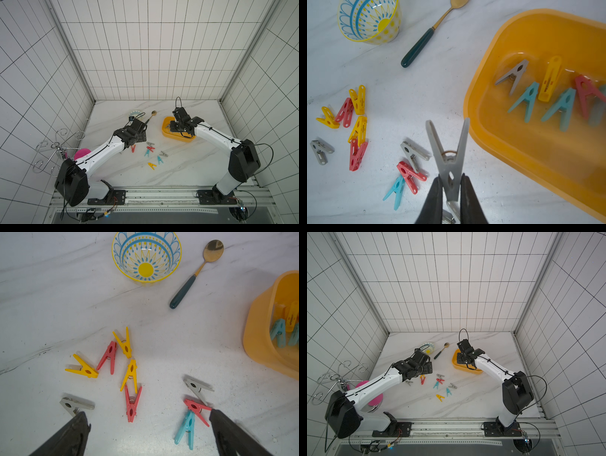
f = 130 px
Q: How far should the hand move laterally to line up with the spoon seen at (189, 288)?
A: right 0.096 m
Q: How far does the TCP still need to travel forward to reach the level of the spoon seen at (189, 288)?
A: around 0.226 m
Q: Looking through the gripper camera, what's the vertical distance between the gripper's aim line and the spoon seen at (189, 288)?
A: up 0.066 m
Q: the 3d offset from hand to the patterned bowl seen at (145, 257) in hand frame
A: right 0.003 m, up 0.121 m, forward 0.247 m
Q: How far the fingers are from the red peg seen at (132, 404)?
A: around 0.126 m
